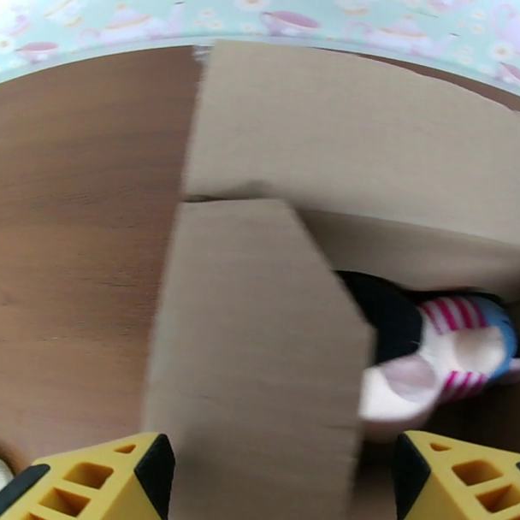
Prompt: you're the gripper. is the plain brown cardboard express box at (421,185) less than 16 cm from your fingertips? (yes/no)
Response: Yes

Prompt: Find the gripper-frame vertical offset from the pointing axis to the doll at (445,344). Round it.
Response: Down by 5 cm

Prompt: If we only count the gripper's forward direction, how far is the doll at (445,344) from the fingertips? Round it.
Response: Around 10 cm

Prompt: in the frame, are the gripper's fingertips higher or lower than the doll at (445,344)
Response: Lower

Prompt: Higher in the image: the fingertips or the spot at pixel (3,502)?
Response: The fingertips

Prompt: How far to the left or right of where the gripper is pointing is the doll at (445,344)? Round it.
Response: Right by 9 cm

